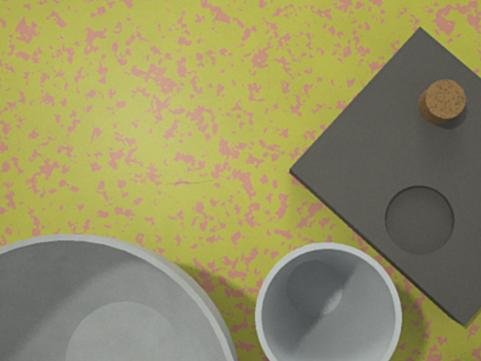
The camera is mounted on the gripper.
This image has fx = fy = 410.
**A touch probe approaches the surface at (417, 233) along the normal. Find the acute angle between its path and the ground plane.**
90 deg

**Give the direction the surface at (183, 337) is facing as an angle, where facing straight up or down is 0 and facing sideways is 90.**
38 deg

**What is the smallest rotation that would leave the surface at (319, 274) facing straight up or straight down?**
0 deg

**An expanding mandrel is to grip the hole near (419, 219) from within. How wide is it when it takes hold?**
4.8 cm

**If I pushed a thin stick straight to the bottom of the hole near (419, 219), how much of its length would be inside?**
0.5 cm

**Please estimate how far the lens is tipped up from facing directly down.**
8 deg

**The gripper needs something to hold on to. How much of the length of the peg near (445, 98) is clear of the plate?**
1.6 cm

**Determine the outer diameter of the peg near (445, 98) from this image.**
2.7 cm

